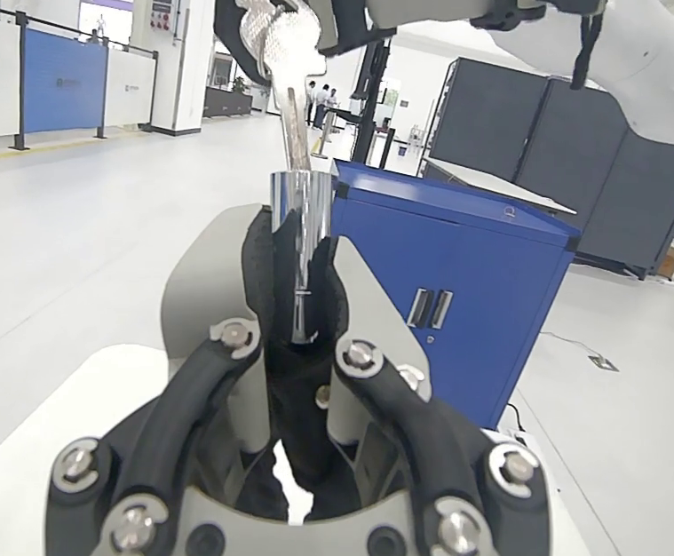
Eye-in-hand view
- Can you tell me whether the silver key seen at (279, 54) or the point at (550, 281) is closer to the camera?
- the silver key seen at (279, 54)
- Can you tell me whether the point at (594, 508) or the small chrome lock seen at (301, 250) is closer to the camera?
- the small chrome lock seen at (301, 250)
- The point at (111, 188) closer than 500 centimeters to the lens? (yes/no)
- yes
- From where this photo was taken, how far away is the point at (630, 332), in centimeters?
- 285.2 centimeters
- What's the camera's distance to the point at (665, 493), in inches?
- 60.1 inches
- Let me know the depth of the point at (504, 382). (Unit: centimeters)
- 122.7 centimeters
